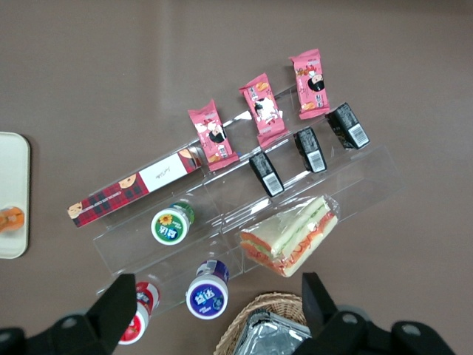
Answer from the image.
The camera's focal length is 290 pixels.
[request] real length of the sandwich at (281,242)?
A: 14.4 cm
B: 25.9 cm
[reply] A: 14.4 cm
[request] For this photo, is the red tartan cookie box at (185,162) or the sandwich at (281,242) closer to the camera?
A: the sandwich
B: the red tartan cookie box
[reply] A: the sandwich
